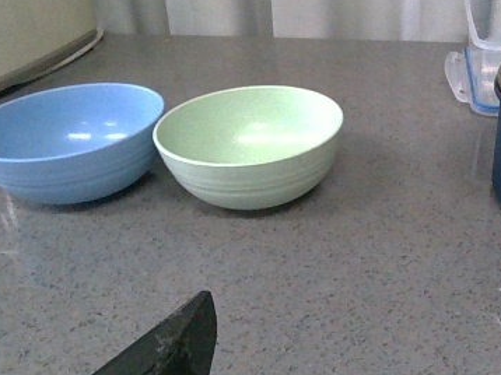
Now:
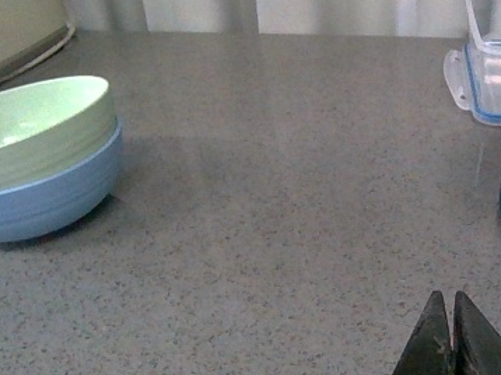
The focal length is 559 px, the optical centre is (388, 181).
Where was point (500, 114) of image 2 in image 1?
[495, 104]
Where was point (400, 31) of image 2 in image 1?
[405, 35]
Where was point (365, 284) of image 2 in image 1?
[372, 241]
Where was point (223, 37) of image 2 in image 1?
[240, 40]
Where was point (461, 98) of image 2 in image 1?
[460, 92]
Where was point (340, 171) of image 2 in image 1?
[350, 152]
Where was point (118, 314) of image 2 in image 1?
[156, 262]
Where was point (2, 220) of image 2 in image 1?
[55, 181]
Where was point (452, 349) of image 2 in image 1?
on the gripper
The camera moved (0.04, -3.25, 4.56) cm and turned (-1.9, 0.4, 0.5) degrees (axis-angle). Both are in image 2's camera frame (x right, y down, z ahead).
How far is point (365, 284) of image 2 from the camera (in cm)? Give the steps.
In image 1: (372, 241)
Lens distortion: small
With the camera's turn undone = (372, 241) rotated by (1.9, -0.4, -0.5) degrees = (369, 222)
Disparity in y = 222 - 284 = -62 px
Pixels from centre = 222 - 181 = 41 px
Depth = (focal length · move down - pixels from centre · move ahead) / disparity = (559 · (-3.25) - 41 · 4.56) / (-62) = (-1816.75 - 186.96) / (-62) = -2003.71 / (-62) = 32.3 cm
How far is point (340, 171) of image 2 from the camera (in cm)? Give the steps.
In image 1: (350, 152)
Lens distortion: small
With the camera's turn undone = (350, 152) rotated by (1.9, -0.4, -0.5) degrees = (346, 134)
Disparity in y = 134 - 171 = -37 px
Pixels from centre = 134 - 181 = -47 px
Depth = (focal length · move down - pixels from centre · move ahead) / disparity = (559 · (-3.25) - (-47) · 4.56) / (-37) = (-1816.75 - (-214.32)) / (-37) = -1602.43 / (-37) = 43.3 cm
